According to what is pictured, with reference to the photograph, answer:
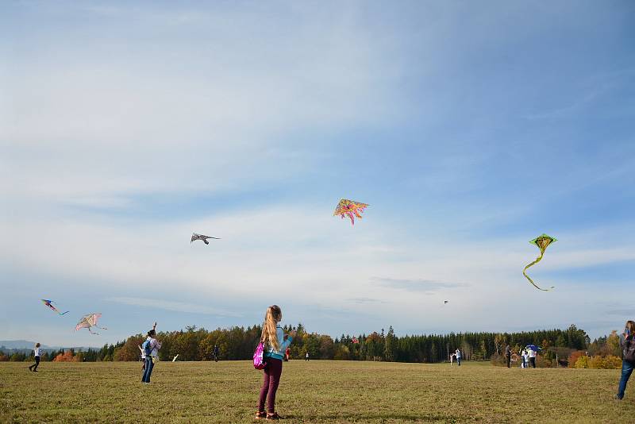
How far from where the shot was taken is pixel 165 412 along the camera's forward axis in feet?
41.1

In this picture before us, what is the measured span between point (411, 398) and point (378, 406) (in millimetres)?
2671

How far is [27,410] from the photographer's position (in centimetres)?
1234

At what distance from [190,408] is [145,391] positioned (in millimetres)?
5336

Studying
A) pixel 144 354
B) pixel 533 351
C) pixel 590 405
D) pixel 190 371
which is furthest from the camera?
pixel 533 351

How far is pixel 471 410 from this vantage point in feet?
45.6

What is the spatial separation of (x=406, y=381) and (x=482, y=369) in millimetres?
21041

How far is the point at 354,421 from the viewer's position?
1153 centimetres

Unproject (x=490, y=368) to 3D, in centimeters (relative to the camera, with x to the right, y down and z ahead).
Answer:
(1691, 1536, 4500)

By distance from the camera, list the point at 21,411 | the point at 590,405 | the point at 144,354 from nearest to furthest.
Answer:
the point at 21,411, the point at 590,405, the point at 144,354

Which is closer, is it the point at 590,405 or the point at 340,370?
the point at 590,405

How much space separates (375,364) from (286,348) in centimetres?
5859

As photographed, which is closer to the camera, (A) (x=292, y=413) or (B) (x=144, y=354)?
(A) (x=292, y=413)

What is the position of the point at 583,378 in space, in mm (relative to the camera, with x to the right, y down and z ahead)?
(15018, 9378, 25906)

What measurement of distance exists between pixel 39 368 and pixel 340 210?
25.6 m

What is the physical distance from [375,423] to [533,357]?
37.3m

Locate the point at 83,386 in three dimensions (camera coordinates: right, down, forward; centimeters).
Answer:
(-1003, 748, 1972)

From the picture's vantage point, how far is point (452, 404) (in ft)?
49.1

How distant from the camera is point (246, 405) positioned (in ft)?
46.2

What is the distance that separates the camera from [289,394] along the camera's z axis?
57.4 ft

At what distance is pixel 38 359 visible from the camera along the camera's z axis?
28.9 metres

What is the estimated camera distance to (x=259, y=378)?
2650cm
